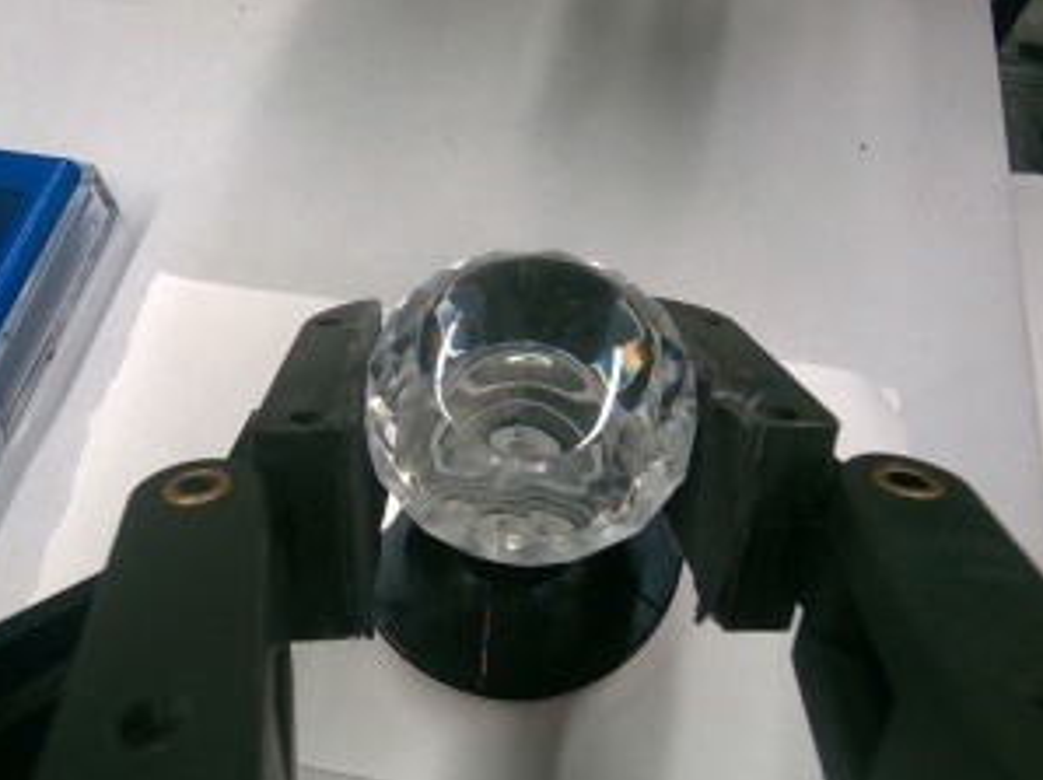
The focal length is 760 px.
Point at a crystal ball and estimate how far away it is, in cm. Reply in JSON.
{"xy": [481, 456], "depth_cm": 8.2}
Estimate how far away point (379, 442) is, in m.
0.085
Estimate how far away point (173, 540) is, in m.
0.068
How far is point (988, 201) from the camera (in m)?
0.165
